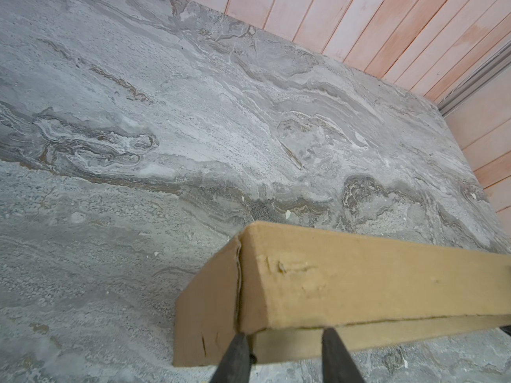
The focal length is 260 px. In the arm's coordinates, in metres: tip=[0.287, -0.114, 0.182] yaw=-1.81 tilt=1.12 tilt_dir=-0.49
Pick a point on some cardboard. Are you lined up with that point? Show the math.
Cardboard: at (304, 278)
Where the gripper would land if it went straight down: (272, 348)
Offset right in the picture: about 0.010 m
Offset up in the picture: about 0.024 m
Picture right, in the arm's axes = (cos(yaw), sin(yaw)) = (cos(-1.81), sin(-1.81)) = (-0.237, -0.972)
Picture up, in the arm's axes = (-sin(yaw), cos(yaw)) = (0.972, -0.237)
Move = offset right * picture right + offset up * picture up = 0.010 * (-0.237, -0.972) + 0.024 * (0.972, -0.237) = (0.021, -0.015) m
Goal = tip + move = (0.287, -0.114) + (0.021, -0.015) = (0.308, -0.129) m
Length of the move = sqrt(0.021^2 + (-0.015)^2) = 0.026 m
Lined up (within 0.02 m)? 0.026 >= 0.02, so no
